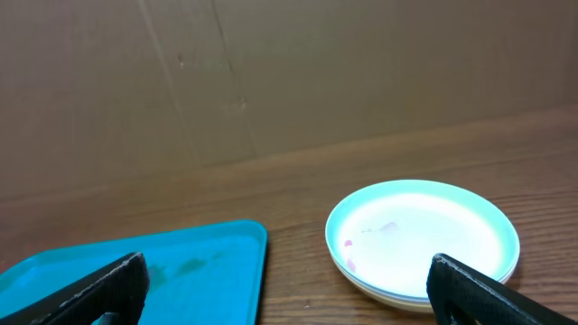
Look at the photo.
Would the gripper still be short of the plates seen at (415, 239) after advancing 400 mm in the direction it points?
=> No.
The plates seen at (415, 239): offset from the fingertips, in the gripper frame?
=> Right 0.14 m, then down 0.14 m, then forward 0.19 m.
